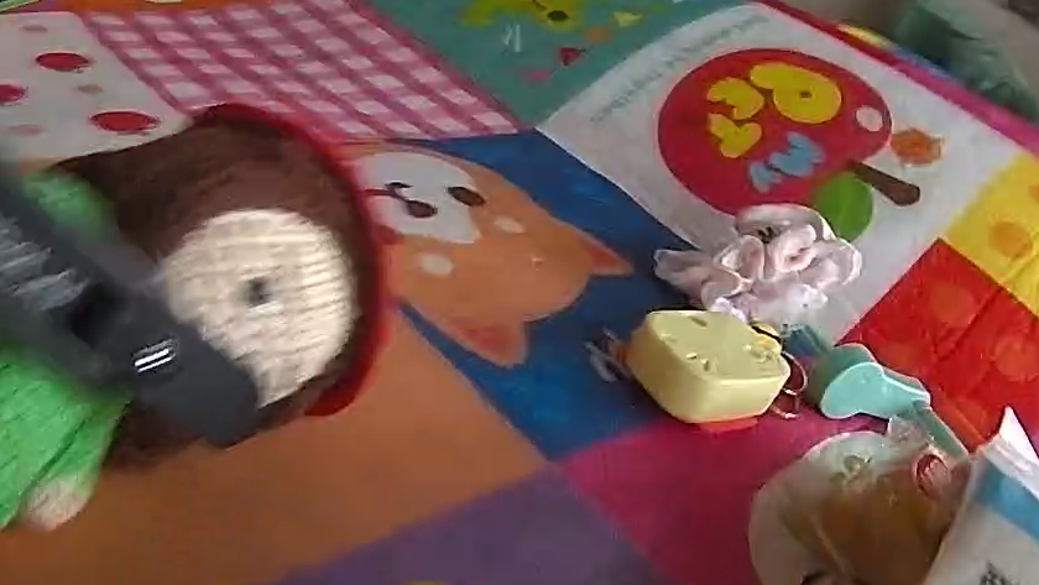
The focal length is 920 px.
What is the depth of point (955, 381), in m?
0.406
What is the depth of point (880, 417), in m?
0.377
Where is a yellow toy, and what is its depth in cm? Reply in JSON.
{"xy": [705, 367], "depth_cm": 29.0}
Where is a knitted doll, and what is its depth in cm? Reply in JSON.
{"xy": [257, 233], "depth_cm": 16.7}
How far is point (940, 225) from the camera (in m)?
0.436
